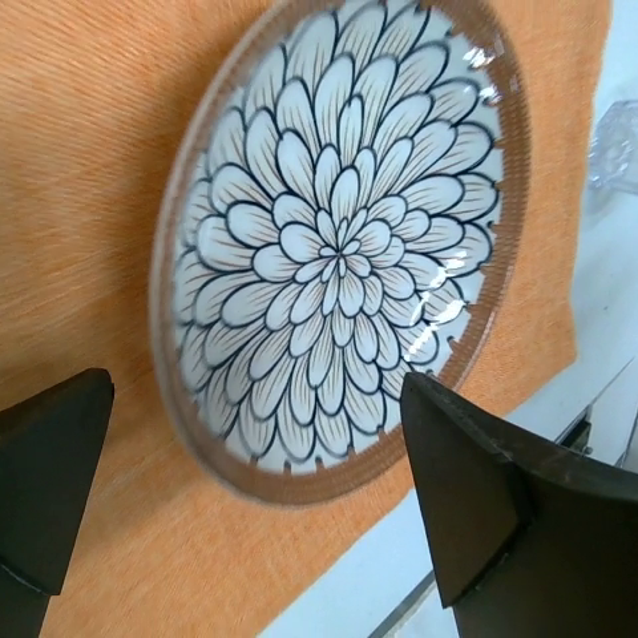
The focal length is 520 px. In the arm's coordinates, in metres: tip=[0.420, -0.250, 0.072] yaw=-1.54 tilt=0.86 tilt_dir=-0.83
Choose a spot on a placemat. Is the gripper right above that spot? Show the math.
Placemat: at (20, 125)
Spot straight below the gripper: (193, 349)
Error right in the picture ≈ -0.038 m
Error up in the picture ≈ 0.069 m
Picture right, in the arm's axes = (cos(yaw), sin(yaw)) = (cos(-1.54), sin(-1.54)) = (0.031, -1.000)
Picture up, in the arm's axes = (-sin(yaw), cos(yaw)) = (1.000, 0.031)
Move = error right · picture right + error up · picture up = -0.038 · (0.031, -1.000) + 0.069 · (1.000, 0.031) = (0.068, 0.040) m
Goal = tip + move = (0.420, -0.250) + (0.068, 0.040) = (0.488, -0.210) m
Length of the move = √(0.068² + 0.040²) = 0.079 m
Lined up (within 0.02 m)? 0.079 ≥ 0.02, so no
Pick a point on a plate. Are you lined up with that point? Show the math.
Plate: at (344, 200)
Spot straight below the gripper: (193, 349)
Error right in the picture ≈ 0.083 m
Error up in the picture ≈ 0.039 m
Picture right, in the arm's axes = (cos(yaw), sin(yaw)) = (cos(-1.54), sin(-1.54)) = (0.031, -1.000)
Picture up, in the arm's axes = (-sin(yaw), cos(yaw)) = (1.000, 0.031)
Move = error right · picture right + error up · picture up = 0.083 · (0.031, -1.000) + 0.039 · (1.000, 0.031) = (0.042, -0.082) m
Goal = tip + move = (0.420, -0.250) + (0.042, -0.082) = (0.462, -0.332) m
Length of the move = √(0.042² + (-0.082)²) = 0.092 m
Lined up (within 0.02 m)? 0.092 ≥ 0.02, so no
